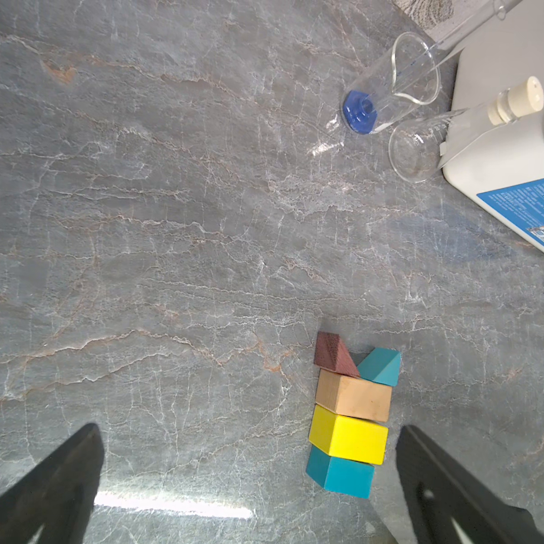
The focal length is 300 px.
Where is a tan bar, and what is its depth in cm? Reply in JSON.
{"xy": [354, 398], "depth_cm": 25.1}
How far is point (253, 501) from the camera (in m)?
0.240
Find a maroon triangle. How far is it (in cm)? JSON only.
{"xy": [332, 356], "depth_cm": 25.3}
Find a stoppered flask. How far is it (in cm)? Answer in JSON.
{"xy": [420, 146], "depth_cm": 35.1}
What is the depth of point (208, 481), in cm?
22.7
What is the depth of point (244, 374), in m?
0.245
